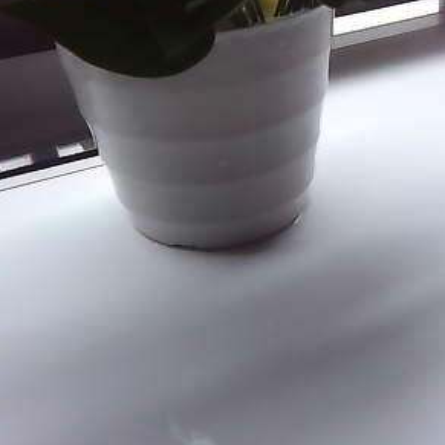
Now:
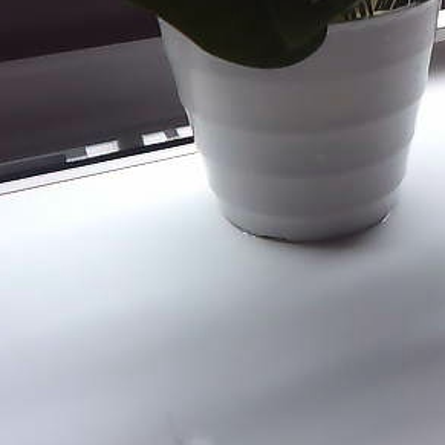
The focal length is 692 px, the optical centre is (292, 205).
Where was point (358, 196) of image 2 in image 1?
[266, 200]
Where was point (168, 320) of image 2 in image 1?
[76, 336]
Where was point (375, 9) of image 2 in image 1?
[271, 16]
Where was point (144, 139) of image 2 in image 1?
[54, 153]
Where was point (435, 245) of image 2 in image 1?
[344, 245]
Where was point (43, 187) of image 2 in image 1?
out of view
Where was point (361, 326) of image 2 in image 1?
[270, 329]
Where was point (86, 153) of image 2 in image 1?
out of view
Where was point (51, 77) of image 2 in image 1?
out of view
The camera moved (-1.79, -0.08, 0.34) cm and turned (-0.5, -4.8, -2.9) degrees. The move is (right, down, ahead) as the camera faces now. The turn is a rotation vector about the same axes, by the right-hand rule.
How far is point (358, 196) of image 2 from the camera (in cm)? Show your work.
In image 1: (266, 200)
Lens distortion: small
Corrected for the turn = (266, 200) rotated by (0.5, 4.8, 2.9) degrees = (324, 194)
Disparity in x = 324 - 358 = -34 px
Pixels from centre = 324 - 292 = 32 px
Depth = (focal length × move right - pixels from centre × move ahead) / disparity = (692 × (-1.79) - 32 × 0.34) / (-34) = (-1238.68 - 10.88) / (-34) = -1249.56 / (-34) = 36.8 cm
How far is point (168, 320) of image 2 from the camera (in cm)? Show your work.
In image 1: (76, 336)
Lens distortion: small
Corrected for the turn = (76, 336) rotated by (0.5, 4.8, 2.9) degrees = (132, 318)
Disparity in x = 132 - 168 = -36 px
Pixels from centre = 132 - 292 = -160 px
Depth = (focal length × move right - pixels from centre × move ahead) / disparity = (692 × (-1.79) - (-160) × 0.34) / (-36) = (-1238.68 - (-54.4)) / (-36) = -1184.28 / (-36) = 32.9 cm
